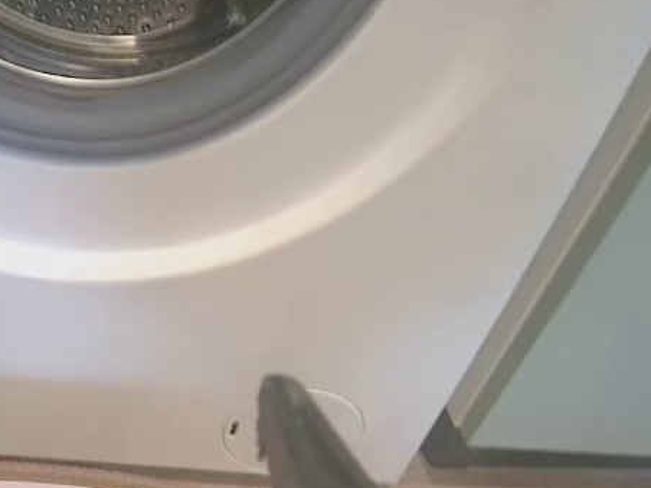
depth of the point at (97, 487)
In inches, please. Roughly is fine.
Depth: 16 inches.
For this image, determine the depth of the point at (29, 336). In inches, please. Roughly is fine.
18 inches, roughly.
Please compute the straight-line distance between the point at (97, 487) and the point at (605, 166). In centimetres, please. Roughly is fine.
Roughly 36 centimetres in a straight line.
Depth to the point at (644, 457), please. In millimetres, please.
The camera is 671 millimetres from the point at (644, 457).
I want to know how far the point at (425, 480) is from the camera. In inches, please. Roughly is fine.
Somewhere near 27 inches.
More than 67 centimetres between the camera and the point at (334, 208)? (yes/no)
No
